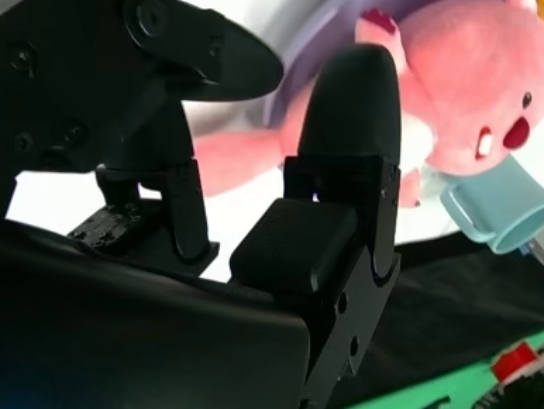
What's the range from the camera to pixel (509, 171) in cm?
about 50.9 centimeters
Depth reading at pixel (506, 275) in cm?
about 111.5 centimeters
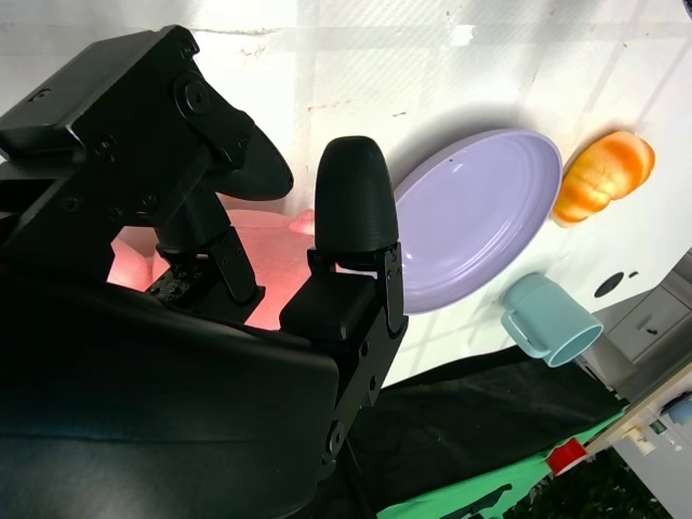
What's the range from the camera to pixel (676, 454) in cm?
about 200.0 centimeters
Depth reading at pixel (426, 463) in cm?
about 88.5 centimeters
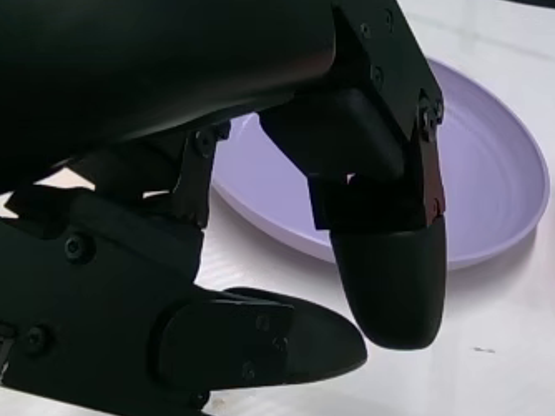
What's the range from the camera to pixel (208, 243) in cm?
about 30.7 centimeters
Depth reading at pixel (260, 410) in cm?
about 25.0 centimeters
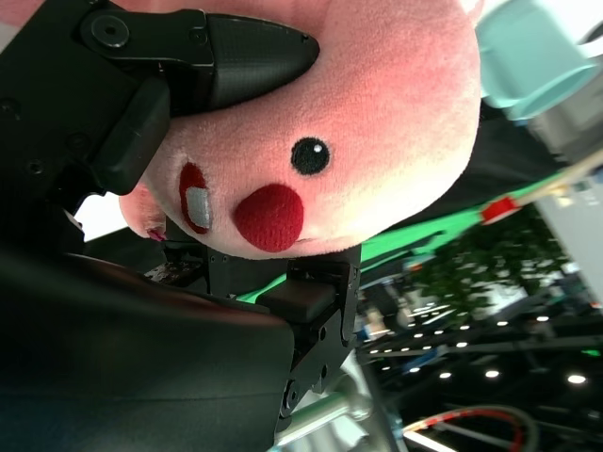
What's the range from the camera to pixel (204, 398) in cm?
about 6.6 centimeters
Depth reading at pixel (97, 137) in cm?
about 6.3 centimeters
